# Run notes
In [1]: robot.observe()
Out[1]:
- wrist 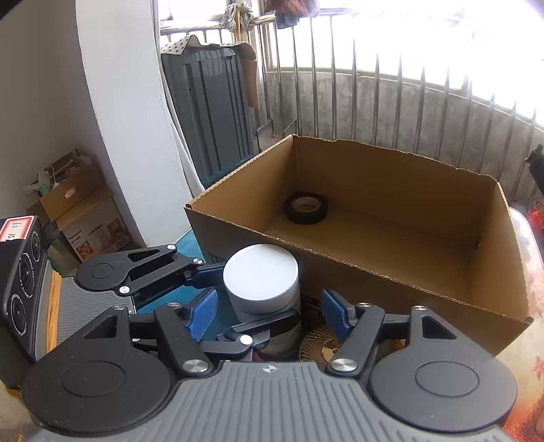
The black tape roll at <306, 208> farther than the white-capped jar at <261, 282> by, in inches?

9.6 inches.

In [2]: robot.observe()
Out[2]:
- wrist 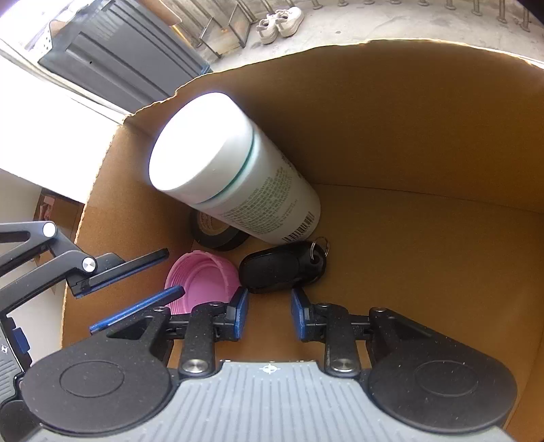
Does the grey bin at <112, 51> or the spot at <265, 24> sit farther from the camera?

The spot at <265, 24>.

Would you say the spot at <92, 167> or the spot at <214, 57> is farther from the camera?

The spot at <214, 57>.

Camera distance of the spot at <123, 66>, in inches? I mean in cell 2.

24.9 inches.

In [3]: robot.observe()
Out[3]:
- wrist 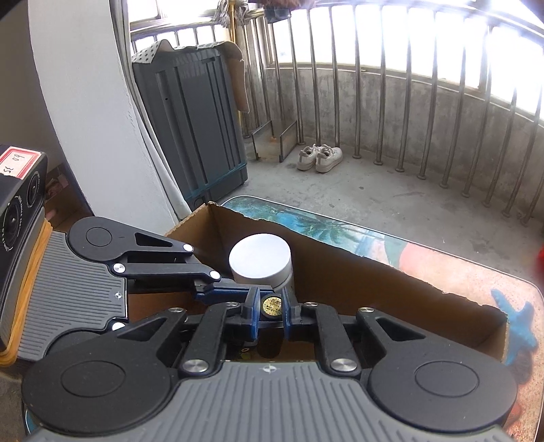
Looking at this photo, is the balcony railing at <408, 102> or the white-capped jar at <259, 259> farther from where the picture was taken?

The balcony railing.

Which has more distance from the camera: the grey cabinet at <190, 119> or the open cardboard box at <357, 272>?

The grey cabinet.

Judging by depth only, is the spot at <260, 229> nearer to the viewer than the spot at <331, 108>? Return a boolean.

True

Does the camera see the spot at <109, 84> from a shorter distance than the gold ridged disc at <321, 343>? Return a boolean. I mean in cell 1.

False

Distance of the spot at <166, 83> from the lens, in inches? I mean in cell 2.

31.5 inches.

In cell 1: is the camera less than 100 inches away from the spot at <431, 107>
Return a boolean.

True

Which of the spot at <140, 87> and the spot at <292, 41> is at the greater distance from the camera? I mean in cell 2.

The spot at <292, 41>.

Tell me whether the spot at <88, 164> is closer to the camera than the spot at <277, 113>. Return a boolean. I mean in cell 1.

True

